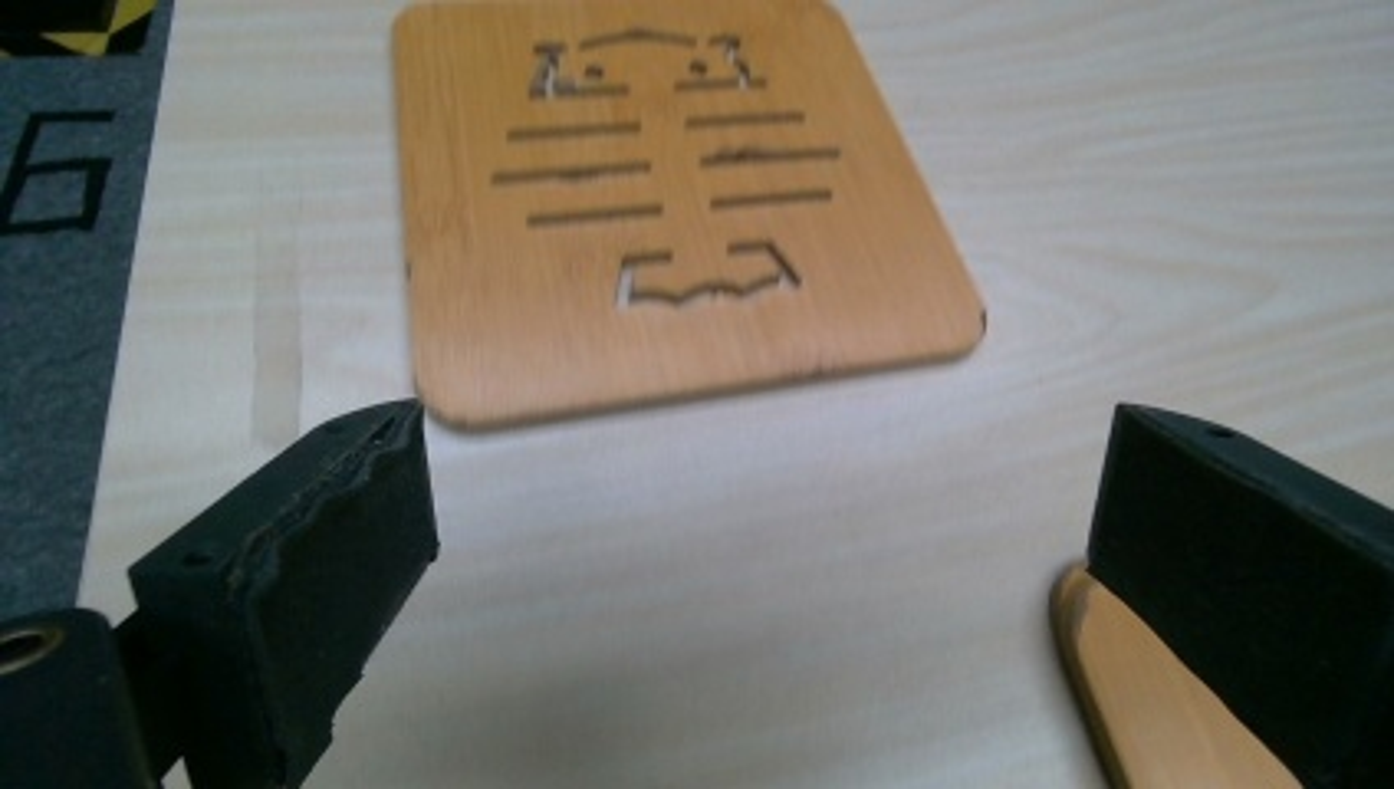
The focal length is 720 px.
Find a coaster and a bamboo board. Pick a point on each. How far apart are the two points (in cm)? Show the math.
Coaster: pixel (678, 241), depth ≈ 18.6 cm
Bamboo board: pixel (1175, 741), depth ≈ 13.5 cm
Difference across the image ≈ 14.3 cm
Depth difference = 18.6 - 13.5 = 5.1 cm
Distance = √(difference across the image² + depth difference²) = √(14.3² + 5.1²) = 15.2 cm
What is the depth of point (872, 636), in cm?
14.5
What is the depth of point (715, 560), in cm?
14.8
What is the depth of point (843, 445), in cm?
16.5
